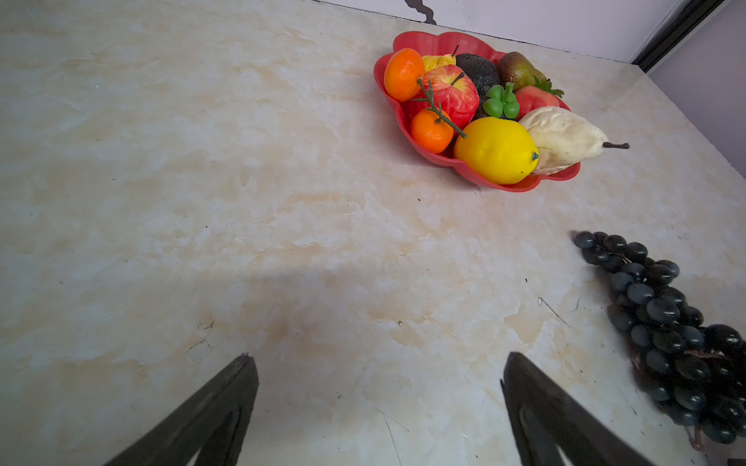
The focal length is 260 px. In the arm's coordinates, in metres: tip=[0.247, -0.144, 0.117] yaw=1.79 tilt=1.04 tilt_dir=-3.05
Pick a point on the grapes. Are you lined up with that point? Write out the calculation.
Grapes: at (663, 314)
Spot straight below the gripper: (344, 384)
Error right in the image ≈ 0.273 m
Error up in the image ≈ 0.050 m
Image right, in the arm's axes = (cos(yaw), sin(yaw)) = (cos(1.79), sin(1.79)) = (-0.217, 0.976)
Image up, in the arm's axes = (-sin(yaw), cos(yaw)) = (-0.976, -0.217)
Move = error right × image right + error up × image up = 0.273 × (-0.217, 0.976) + 0.050 × (-0.976, -0.217) = (-0.108, 0.256) m
New position = tip + move = (0.247, -0.144) + (-0.108, 0.256) = (0.139, 0.112) m
Distance to move = √((-0.108)² + 0.256²) = 0.278 m
Lined up (within 0.02 m)? 0.278 ≥ 0.02, so no
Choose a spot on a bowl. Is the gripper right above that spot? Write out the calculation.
Bowl: at (427, 40)
Spot straight below the gripper: (344, 384)
Error right in the image ≈ 0.081 m
Error up in the image ≈ 0.367 m
Image right, in the arm's axes = (cos(yaw), sin(yaw)) = (cos(1.79), sin(1.79)) = (-0.217, 0.976)
Image up, in the arm's axes = (-sin(yaw), cos(yaw)) = (-0.976, -0.217)
Move = error right × image right + error up × image up = 0.081 × (-0.217, 0.976) + 0.367 × (-0.976, -0.217) = (-0.376, -0.001) m
New position = tip + move = (0.247, -0.144) + (-0.376, -0.001) = (-0.129, -0.145) m
Distance to move = √((-0.376)² + (-0.001)²) = 0.376 m
Lined up (within 0.02 m)? 0.376 ≥ 0.02, so no
